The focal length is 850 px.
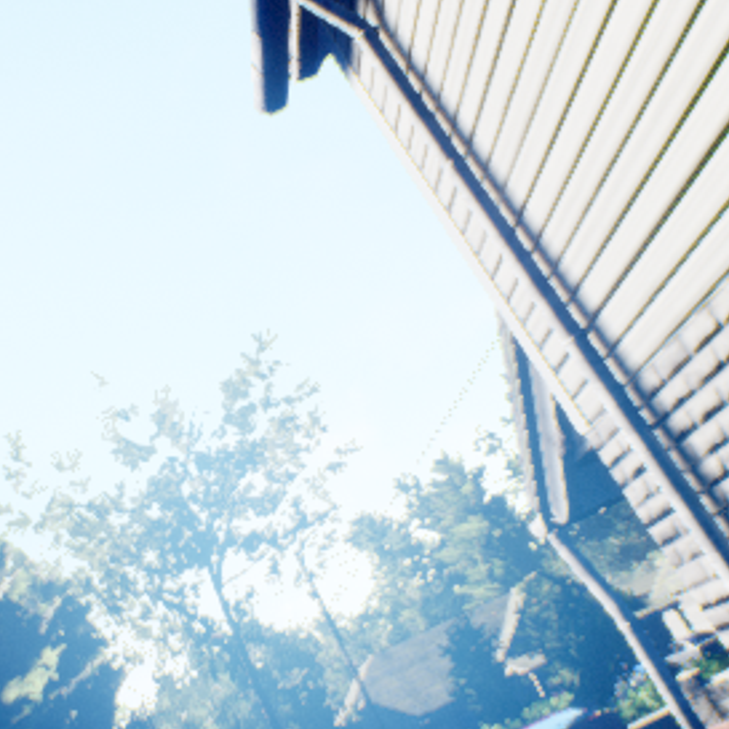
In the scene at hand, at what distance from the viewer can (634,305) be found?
4.11m

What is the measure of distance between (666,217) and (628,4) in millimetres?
801

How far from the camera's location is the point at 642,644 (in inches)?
217

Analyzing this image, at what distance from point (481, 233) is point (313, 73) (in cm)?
213

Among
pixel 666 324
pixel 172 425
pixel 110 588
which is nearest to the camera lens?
pixel 666 324

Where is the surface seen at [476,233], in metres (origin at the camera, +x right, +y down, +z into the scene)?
(0.58, -0.72, 5.17)

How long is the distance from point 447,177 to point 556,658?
24.9 metres

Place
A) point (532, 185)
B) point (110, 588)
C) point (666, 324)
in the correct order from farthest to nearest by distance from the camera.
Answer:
point (110, 588) > point (532, 185) > point (666, 324)

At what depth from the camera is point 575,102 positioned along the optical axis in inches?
155

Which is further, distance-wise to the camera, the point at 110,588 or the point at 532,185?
the point at 110,588

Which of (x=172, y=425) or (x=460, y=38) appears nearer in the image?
(x=460, y=38)

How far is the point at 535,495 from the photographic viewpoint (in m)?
5.87

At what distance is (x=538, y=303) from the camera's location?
4567mm

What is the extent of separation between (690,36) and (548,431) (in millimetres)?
2750

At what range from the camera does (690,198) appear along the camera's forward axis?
11.6 ft

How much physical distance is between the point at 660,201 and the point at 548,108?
2.40ft

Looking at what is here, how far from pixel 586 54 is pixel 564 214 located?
78 centimetres

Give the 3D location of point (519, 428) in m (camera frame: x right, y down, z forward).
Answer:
(0.92, 0.44, 5.69)

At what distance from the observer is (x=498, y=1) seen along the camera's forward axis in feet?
13.6

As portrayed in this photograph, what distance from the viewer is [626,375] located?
4.37 m

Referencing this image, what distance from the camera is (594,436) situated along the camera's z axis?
4865mm

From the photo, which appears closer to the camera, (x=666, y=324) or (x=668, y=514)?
(x=666, y=324)

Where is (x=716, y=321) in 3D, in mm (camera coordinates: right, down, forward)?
(1315, -139, 3672)
